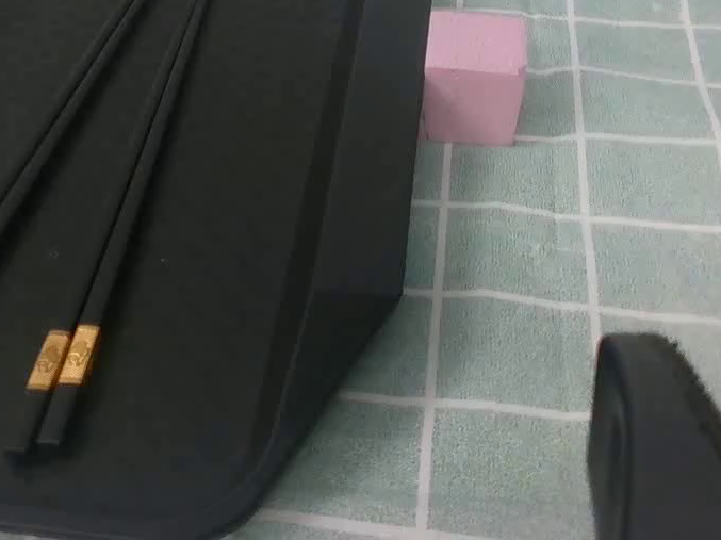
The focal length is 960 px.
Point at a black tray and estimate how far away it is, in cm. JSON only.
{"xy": [264, 270], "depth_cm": 30.7}
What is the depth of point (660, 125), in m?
0.357
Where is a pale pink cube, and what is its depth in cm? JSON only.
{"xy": [477, 41], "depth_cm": 34.2}
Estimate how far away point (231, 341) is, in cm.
28.8
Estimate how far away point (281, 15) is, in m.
0.410
